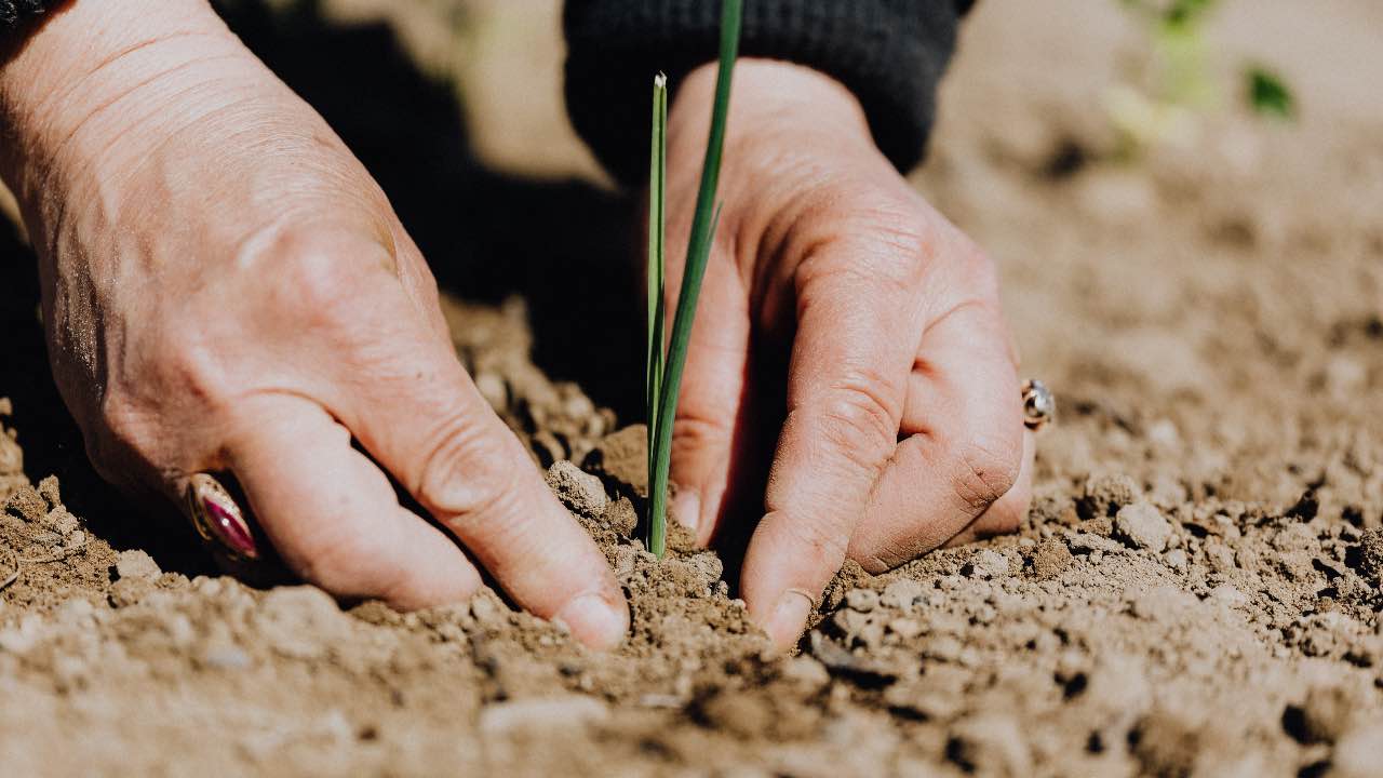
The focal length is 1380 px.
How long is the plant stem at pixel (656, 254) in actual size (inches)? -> 3.1
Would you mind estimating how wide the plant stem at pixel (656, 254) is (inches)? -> 0.1
